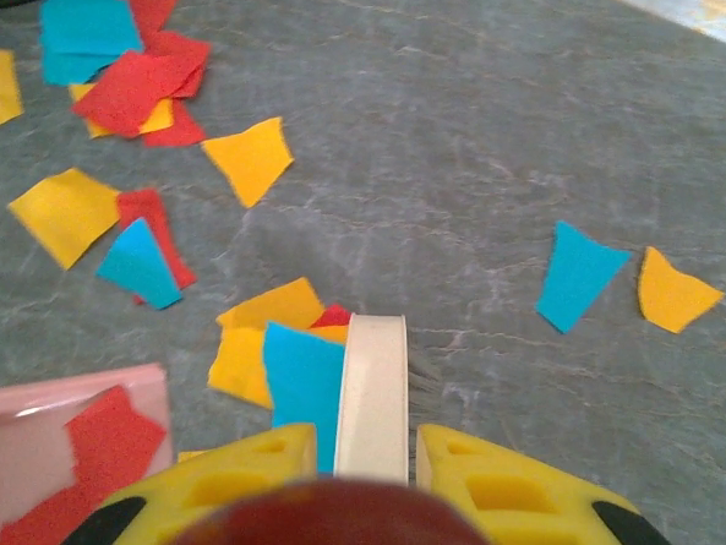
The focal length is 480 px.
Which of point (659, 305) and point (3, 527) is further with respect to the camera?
point (659, 305)

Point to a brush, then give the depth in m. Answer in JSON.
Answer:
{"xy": [375, 382], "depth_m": 0.162}

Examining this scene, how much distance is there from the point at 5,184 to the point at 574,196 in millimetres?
341

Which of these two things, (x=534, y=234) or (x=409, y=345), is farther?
(x=534, y=234)

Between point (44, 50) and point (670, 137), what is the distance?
432 mm

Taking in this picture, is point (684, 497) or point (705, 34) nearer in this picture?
point (684, 497)

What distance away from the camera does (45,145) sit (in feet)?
0.923

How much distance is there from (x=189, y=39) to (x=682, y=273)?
355mm

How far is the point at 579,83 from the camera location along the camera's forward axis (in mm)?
351

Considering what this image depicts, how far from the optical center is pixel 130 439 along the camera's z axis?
0.727ft

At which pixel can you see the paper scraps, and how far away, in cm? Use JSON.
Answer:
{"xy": [131, 80], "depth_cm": 30.3}

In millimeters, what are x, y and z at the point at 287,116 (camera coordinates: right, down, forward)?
(-49, -101, 308)

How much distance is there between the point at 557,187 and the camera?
0.309 meters

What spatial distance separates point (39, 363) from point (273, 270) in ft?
0.397

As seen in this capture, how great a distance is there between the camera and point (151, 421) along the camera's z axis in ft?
0.740

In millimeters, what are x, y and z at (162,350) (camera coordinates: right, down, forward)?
(-101, 39, 240)

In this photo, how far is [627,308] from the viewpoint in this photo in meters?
0.278

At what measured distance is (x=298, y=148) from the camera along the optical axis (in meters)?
0.299

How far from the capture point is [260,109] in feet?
1.013
